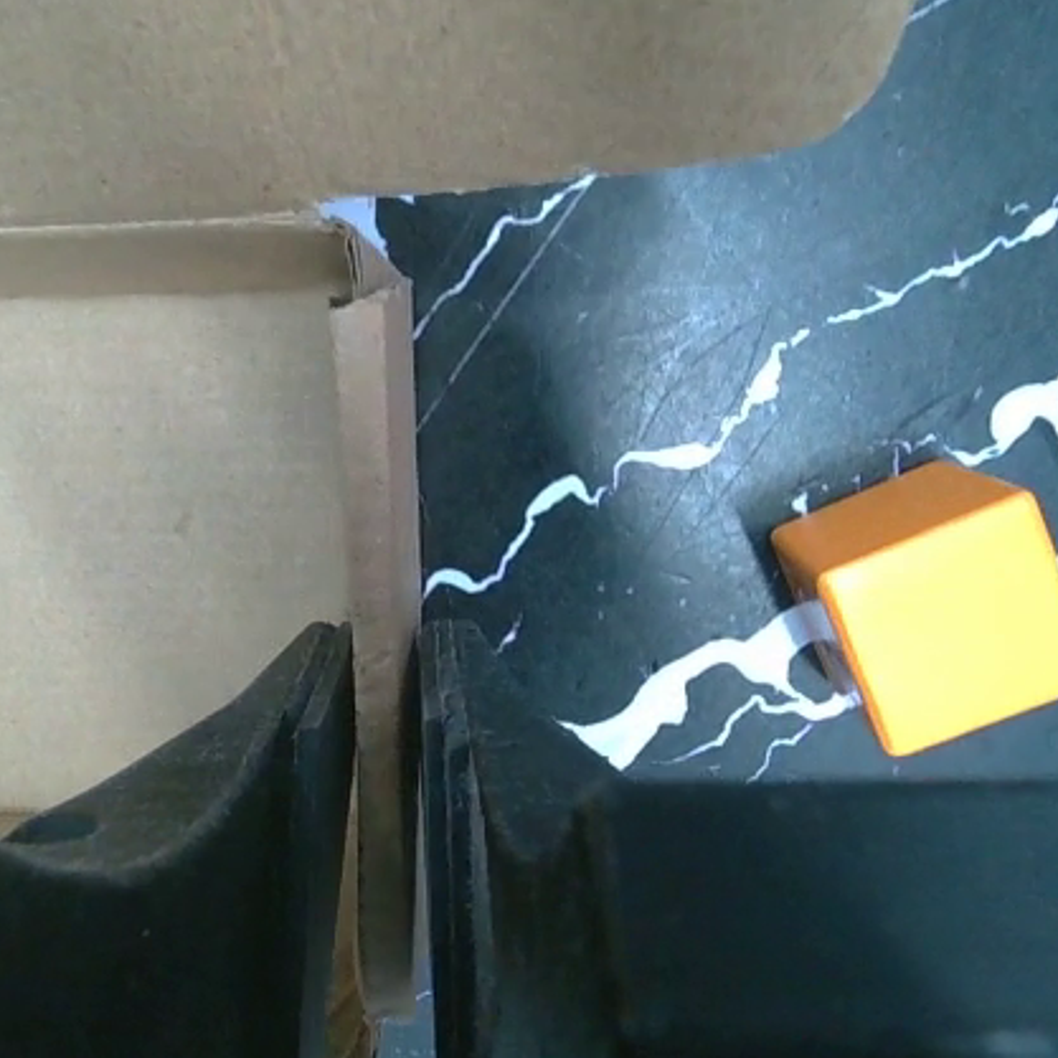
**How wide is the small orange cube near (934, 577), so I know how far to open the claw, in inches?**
around 1.2 inches

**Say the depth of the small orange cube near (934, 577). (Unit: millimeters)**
around 127 millimeters

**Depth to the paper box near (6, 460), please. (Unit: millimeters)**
around 160 millimeters

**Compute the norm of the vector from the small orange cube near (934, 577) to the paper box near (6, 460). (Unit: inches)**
around 5.4 inches

